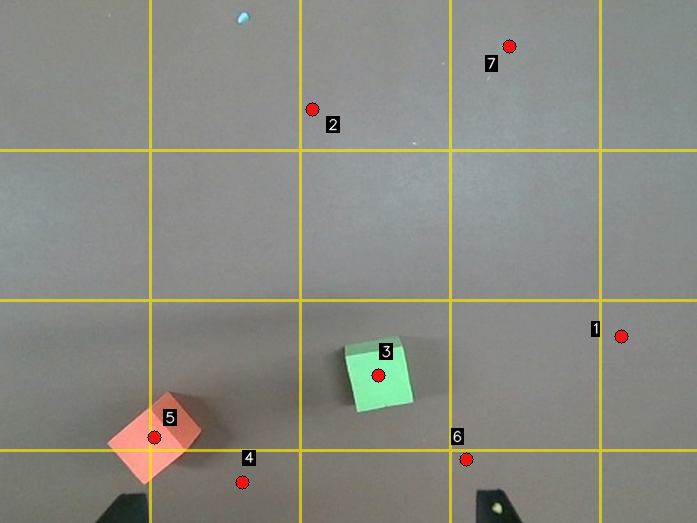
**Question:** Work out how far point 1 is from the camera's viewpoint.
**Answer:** Roughly 60.5 cm

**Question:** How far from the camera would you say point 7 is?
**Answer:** Roughly 59.1 cm

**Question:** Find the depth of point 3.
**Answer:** Roughly 55.6 cm

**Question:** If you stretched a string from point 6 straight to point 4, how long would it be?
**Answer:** Roughly 25.9 cm

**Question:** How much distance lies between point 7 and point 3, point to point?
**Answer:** Roughly 36.7 cm

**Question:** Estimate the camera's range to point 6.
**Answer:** Roughly 61.8 cm

